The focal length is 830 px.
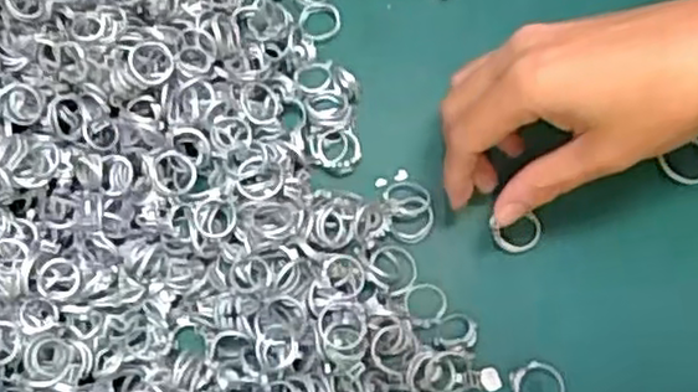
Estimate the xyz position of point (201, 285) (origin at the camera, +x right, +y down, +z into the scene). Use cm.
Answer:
(-6.8, 4.2, 37.9)

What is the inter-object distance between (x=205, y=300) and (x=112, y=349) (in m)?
0.048

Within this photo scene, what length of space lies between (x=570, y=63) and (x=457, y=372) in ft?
0.454

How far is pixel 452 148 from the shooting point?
349 millimetres

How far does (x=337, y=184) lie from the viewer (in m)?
0.404

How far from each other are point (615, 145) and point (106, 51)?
235 mm

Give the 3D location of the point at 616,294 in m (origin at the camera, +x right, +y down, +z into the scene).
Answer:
(0.117, 0.043, 0.374)

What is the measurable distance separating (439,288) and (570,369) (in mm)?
65

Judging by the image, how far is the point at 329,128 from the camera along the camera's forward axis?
41.1 cm

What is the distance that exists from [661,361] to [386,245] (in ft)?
0.413

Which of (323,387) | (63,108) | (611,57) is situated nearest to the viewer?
(611,57)

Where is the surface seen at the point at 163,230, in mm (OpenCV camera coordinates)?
(-91, 17, 399)

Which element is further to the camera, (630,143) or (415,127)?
(415,127)

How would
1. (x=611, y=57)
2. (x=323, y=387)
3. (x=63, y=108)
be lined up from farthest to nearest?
(x=63, y=108)
(x=323, y=387)
(x=611, y=57)

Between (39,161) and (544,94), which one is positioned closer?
(544,94)

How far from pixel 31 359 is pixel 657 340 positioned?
27.0cm

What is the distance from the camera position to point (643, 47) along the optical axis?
0.303 metres

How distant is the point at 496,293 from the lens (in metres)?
0.376

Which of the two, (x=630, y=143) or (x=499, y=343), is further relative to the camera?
(x=499, y=343)

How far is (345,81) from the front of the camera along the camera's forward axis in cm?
42.6

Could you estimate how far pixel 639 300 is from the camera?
372 mm

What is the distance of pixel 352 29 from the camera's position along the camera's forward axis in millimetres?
445

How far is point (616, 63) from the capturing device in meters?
0.305
